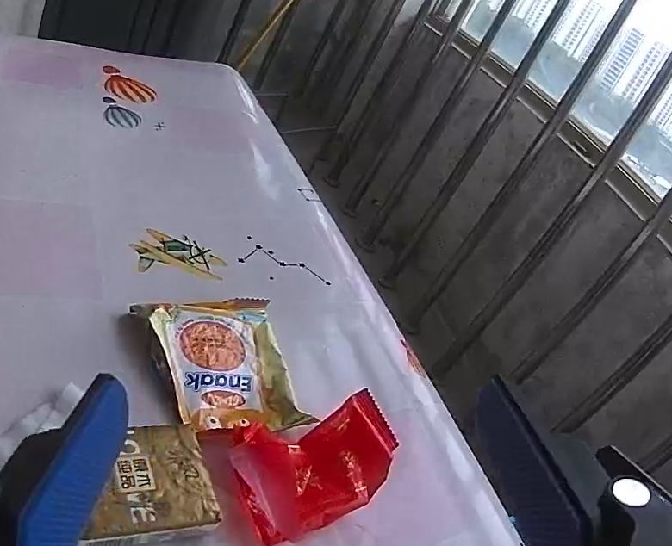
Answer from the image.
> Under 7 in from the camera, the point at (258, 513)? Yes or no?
No.
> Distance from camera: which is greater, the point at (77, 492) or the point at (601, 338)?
The point at (601, 338).
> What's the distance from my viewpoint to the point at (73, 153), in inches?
~15.4 in.
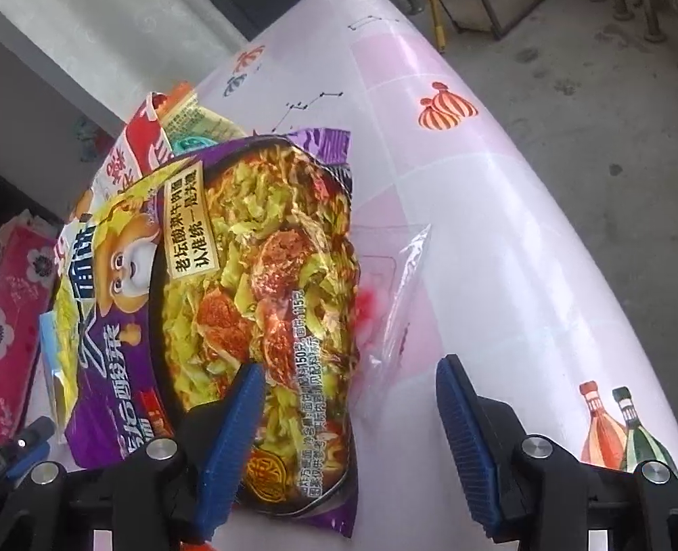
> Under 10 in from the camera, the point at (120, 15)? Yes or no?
No.
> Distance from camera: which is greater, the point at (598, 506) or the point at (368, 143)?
The point at (368, 143).
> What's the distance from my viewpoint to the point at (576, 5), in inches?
~32.6 in.
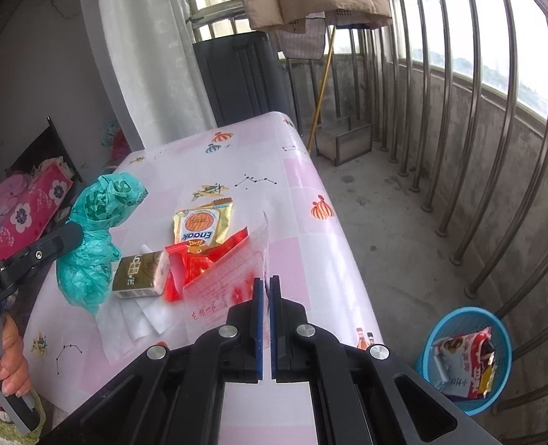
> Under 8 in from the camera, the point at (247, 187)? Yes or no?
No.
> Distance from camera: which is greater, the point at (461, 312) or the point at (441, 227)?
The point at (441, 227).
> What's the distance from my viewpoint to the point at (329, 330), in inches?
~7.1 in.
